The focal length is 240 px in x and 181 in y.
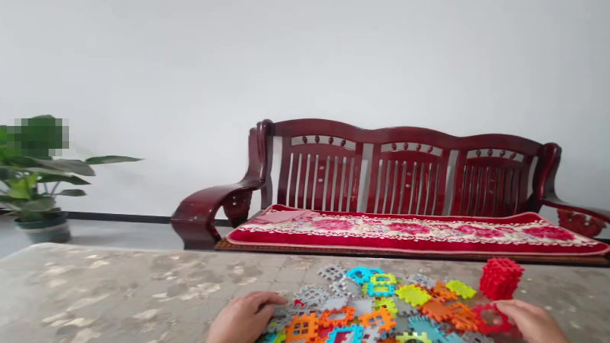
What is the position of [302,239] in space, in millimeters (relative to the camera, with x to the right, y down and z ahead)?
(-7, 338, 895)

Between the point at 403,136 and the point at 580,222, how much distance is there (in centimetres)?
106.8

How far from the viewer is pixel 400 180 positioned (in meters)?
1.267

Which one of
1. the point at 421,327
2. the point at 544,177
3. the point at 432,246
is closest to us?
the point at 421,327

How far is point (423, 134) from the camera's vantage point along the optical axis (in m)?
1.258

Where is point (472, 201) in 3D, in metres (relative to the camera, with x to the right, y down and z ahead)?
(0.968, 0.221, 1.187)

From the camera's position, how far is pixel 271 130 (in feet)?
4.595

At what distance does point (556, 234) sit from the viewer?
2.822 feet

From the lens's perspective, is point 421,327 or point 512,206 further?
point 512,206

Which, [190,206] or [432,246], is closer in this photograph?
[432,246]

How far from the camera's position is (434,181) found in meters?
1.242

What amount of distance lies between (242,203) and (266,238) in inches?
13.74

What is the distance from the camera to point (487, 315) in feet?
1.003

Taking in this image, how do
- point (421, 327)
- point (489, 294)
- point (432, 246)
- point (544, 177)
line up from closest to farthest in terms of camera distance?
point (421, 327) < point (489, 294) < point (432, 246) < point (544, 177)

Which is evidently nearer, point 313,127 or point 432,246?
point 432,246

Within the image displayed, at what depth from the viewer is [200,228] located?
933 mm

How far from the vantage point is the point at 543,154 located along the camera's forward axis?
110.9cm

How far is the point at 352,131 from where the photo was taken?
52.86 inches

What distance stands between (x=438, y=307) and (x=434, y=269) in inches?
7.03

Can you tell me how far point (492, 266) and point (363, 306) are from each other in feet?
0.905

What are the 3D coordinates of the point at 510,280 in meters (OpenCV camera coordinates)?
(0.388, 0.276, 0.341)

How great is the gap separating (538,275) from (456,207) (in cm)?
83.0

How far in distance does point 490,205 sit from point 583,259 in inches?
21.84
